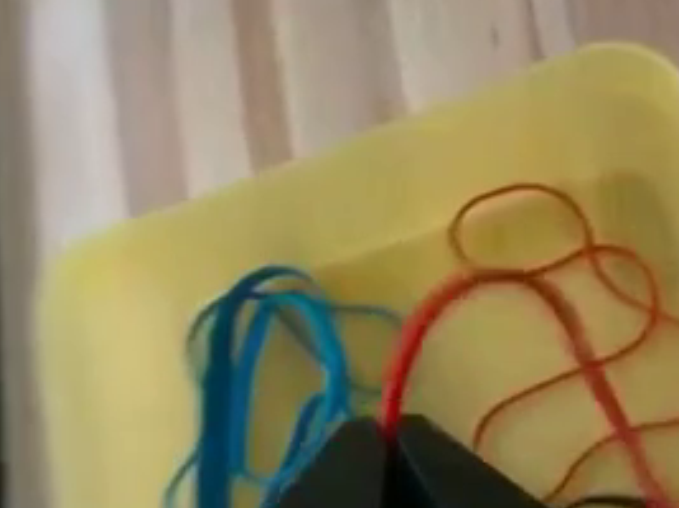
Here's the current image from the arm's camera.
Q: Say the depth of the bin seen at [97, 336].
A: about 26.5 cm
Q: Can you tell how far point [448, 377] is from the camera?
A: about 25.7 cm
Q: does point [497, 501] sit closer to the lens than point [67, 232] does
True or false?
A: true
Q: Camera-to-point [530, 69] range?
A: about 26.5 cm
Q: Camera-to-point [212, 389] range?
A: about 27.0 cm
